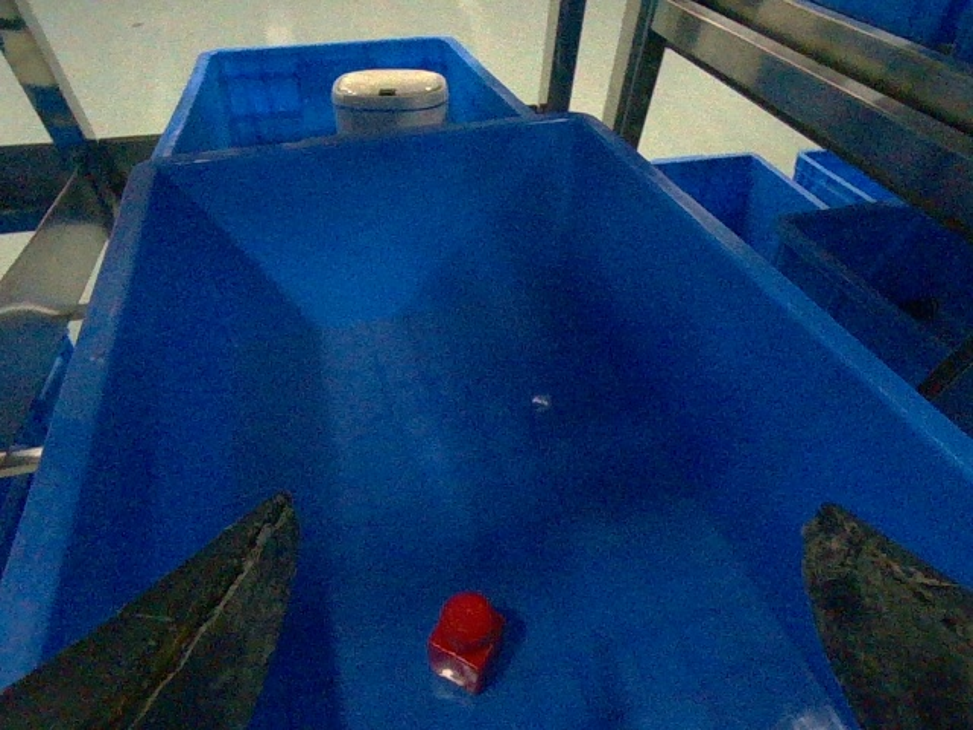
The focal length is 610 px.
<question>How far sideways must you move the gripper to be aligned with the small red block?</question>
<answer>0.026 m to the left</answer>
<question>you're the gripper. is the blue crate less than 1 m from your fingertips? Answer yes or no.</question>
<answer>yes</answer>
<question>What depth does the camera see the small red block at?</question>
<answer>around 0.300 m</answer>
